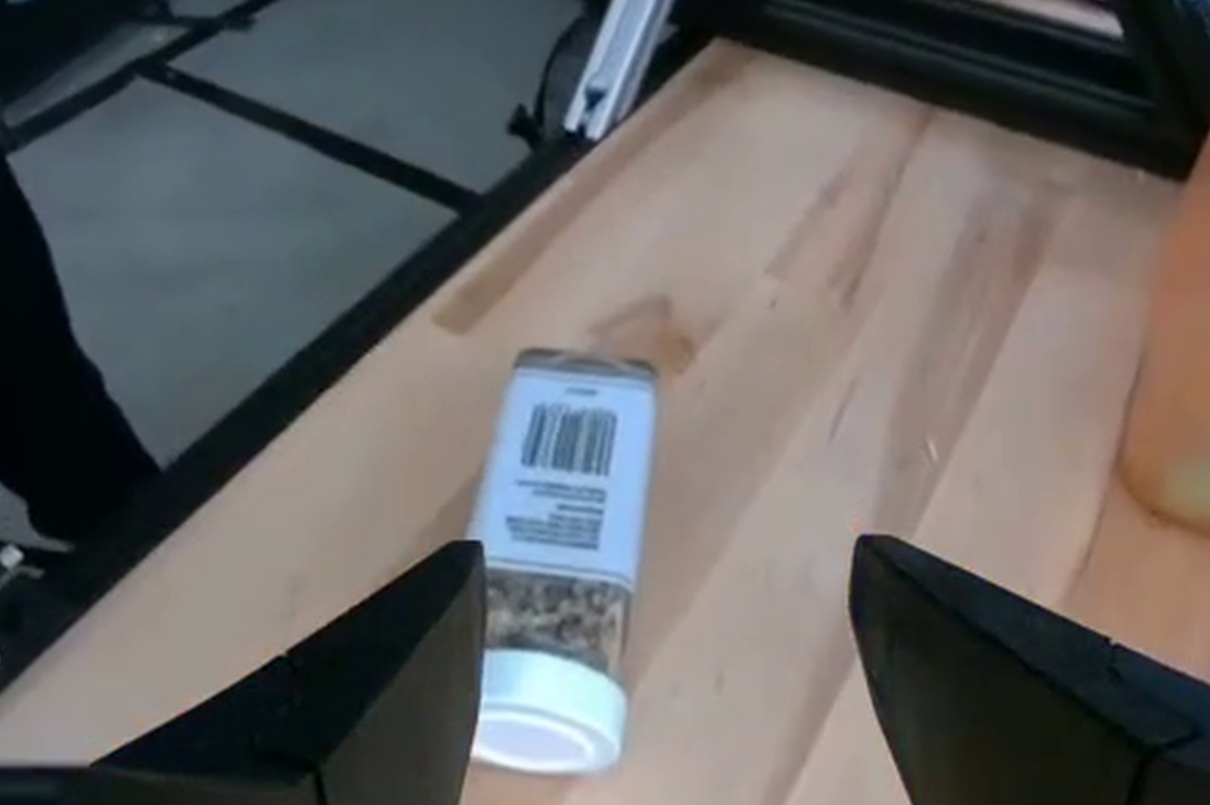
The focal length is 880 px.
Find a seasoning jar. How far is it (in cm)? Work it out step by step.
Pixel: (557, 525)
Edges: (533, 772), (575, 355)
Apparent size = sqrt((575 - 533)**2 + (772 - 355)**2) = 419 px
True size ~ 10.9 cm
Distance = focal length * true size / apparent size = 880 * 10.9 / 419 = 22.9 cm
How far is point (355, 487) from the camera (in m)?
0.272
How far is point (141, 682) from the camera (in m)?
0.232
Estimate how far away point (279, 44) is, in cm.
202.0
